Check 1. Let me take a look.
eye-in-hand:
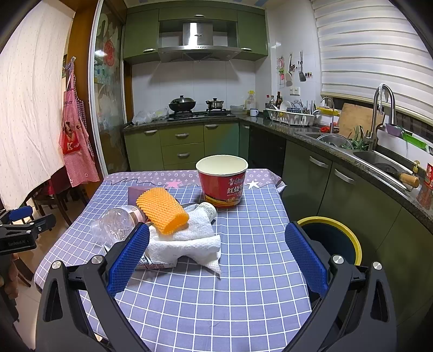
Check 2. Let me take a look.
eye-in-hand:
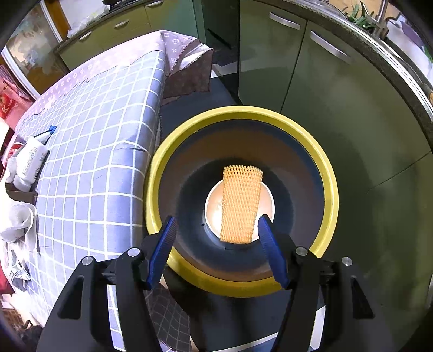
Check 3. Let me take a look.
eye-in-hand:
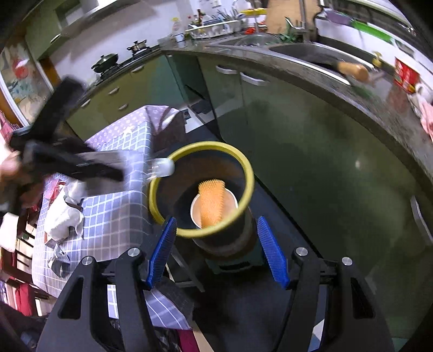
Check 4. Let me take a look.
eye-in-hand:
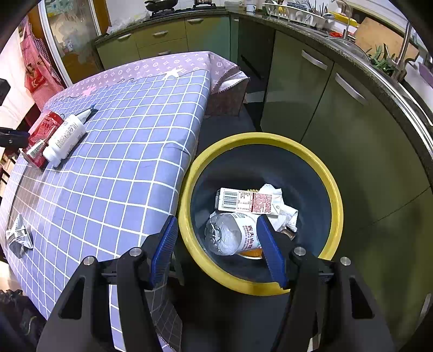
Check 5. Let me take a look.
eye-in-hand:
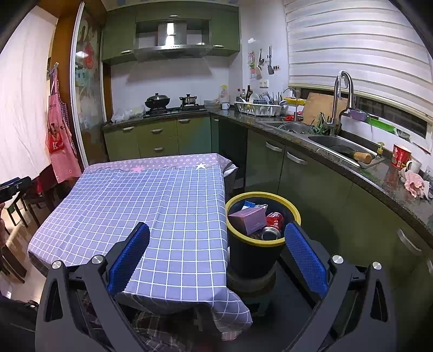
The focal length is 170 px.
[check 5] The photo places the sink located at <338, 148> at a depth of 0.61m.
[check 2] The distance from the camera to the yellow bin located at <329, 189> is 0.17m.
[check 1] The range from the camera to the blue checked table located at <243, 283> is 0.24m.
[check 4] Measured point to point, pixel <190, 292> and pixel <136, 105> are 0.80m apart.
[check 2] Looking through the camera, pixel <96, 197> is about 0.13m away.
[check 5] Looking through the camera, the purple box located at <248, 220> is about 0.42m away.
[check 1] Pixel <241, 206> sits 0.44m from the camera.
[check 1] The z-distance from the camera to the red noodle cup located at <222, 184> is 0.39m.
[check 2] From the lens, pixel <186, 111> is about 1.04m away.
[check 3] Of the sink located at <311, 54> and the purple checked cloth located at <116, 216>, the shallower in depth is the purple checked cloth.
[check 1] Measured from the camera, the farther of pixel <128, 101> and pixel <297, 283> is pixel <128, 101>.
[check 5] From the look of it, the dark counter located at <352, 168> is 0.44m from the camera.
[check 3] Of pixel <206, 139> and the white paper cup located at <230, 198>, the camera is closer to the white paper cup located at <230, 198>.
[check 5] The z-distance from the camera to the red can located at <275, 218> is 0.47m.
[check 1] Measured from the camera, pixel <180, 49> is 1.37m away.
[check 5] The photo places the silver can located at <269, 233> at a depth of 0.43m.
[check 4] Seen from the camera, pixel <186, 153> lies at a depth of 0.20m.
